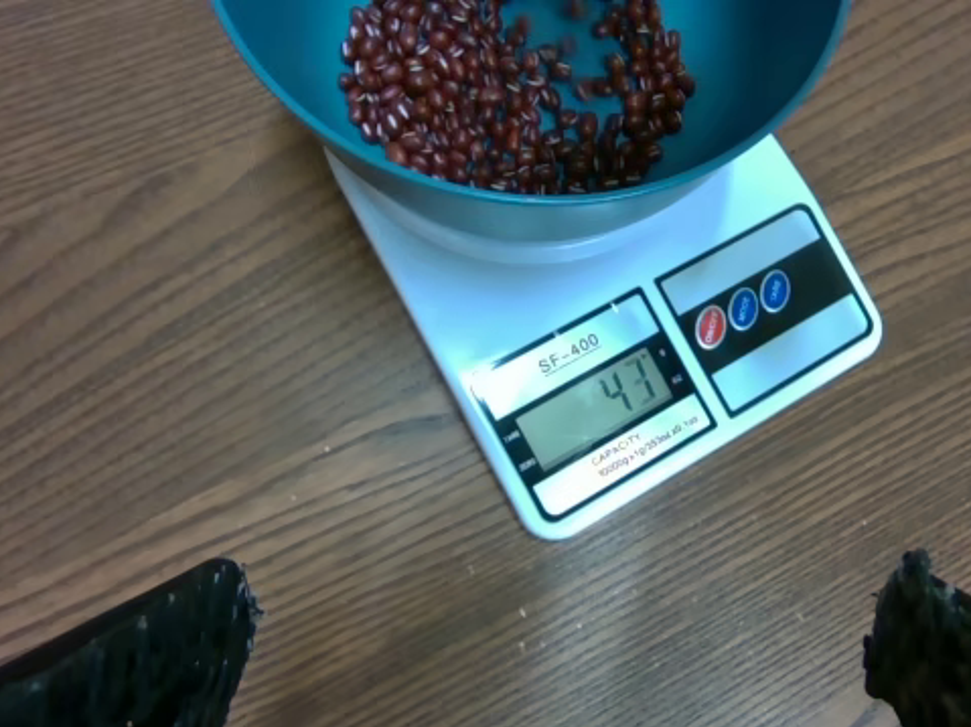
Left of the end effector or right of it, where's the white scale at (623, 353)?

Right.

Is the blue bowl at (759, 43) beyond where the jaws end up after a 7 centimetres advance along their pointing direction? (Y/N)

Y.

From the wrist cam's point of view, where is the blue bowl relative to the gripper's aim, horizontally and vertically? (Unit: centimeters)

Right: 5.8 centimetres, then up: 7.3 centimetres.

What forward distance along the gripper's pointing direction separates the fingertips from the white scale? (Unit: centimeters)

13.5 centimetres.

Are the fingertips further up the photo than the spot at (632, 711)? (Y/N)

Y.

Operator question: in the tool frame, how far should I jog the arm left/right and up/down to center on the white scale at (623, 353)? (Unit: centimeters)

Right: 1.8 centimetres, then down: 2.4 centimetres.

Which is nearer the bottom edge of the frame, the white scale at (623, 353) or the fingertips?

The fingertips.

